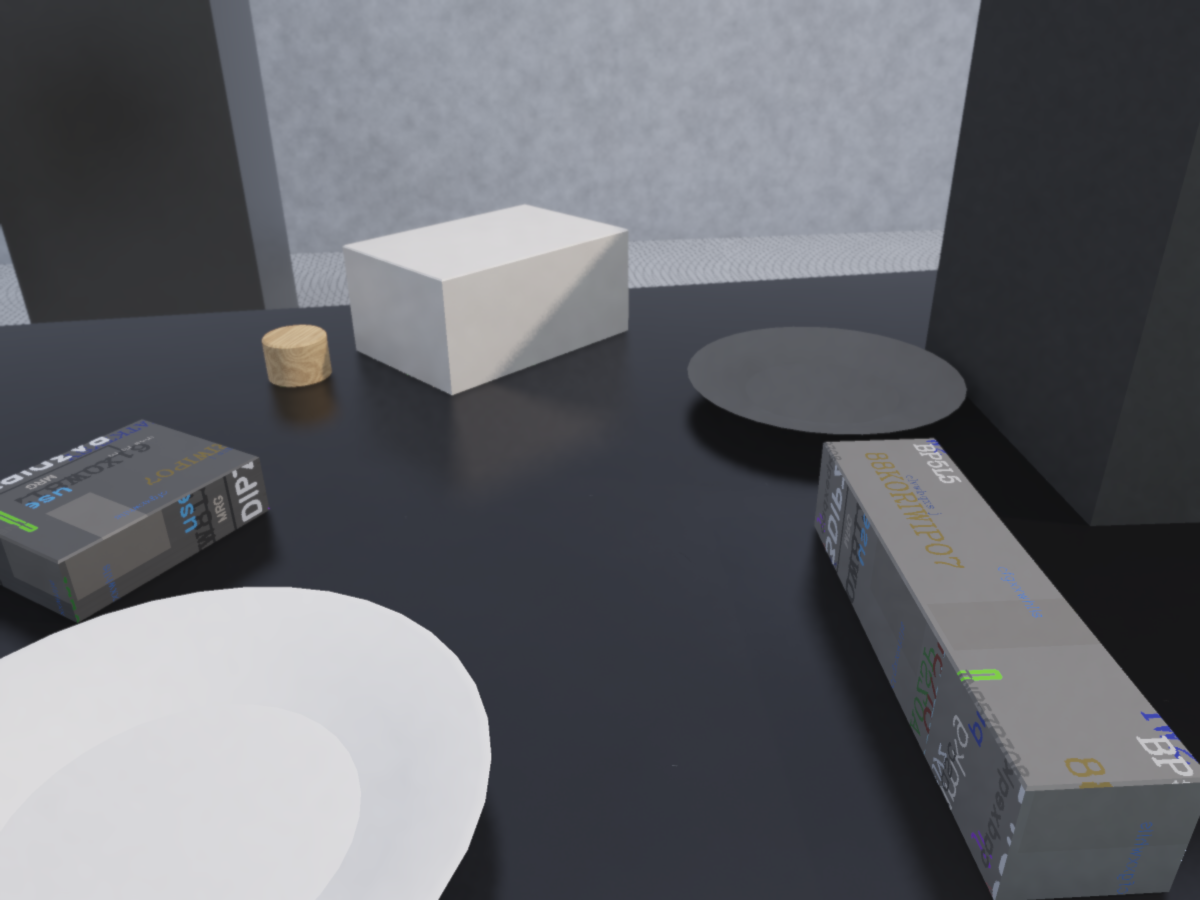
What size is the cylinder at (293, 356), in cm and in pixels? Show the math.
Actual size ≈ 3.4 cm
Edges: (266, 361), (328, 351)
Size in pixels = √((328 − 266)² + (361 − 351)²) = 63 px
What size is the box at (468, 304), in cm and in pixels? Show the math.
Actual size ≈ 17.2 cm
Edges: (354, 330), (628, 268)
Size in pixels = √((628 − 354)² + (330 − 268)²) = 281 px
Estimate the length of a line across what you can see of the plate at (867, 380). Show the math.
Actual size ≈ 14.5 cm
Edges: (690, 380), (963, 380)
Size in pixels = 963 − 690 = 273 px
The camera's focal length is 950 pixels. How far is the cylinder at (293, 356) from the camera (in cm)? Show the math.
Distance from the camera = focal length × actual size ÷ size in pixels = 950 × 3.4 ÷ 63 = 51.3 cm
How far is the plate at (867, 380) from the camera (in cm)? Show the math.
Distance from the camera = focal length × actual size ÷ size in pixels = 950 × 14.5 ÷ 273 = 50.5 cm
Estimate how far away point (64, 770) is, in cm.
28.0
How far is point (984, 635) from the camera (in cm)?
27.4
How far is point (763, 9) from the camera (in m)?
3.17
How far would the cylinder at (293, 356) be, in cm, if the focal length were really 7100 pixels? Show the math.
Distance from the camera = focal length × actual size ÷ size in pixels = 7100 × 3.4 ÷ 63 = 383.2 cm
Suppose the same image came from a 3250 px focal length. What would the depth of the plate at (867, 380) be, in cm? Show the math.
Distance from the camera = focal length × actual size ÷ size in pixels = 3250 × 14.5 ÷ 273 = 172.6 cm
